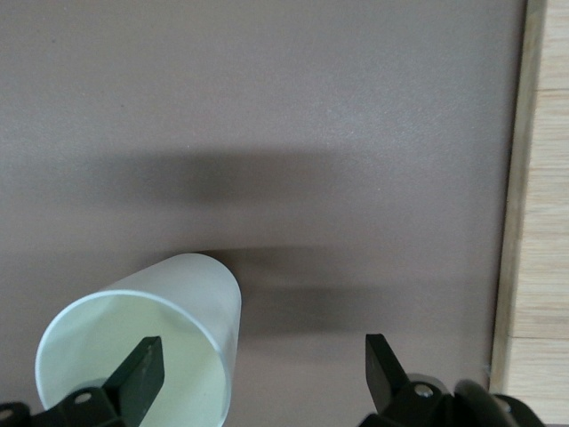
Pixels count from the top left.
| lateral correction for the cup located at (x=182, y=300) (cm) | 3 to the left |
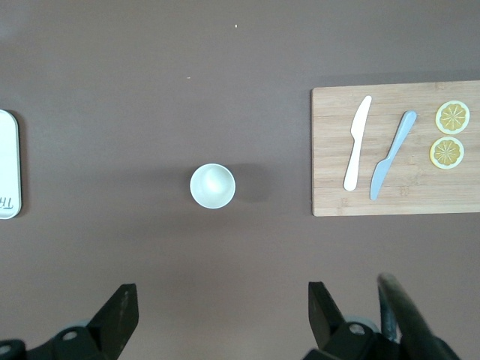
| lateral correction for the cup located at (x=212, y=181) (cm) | 4 to the left |
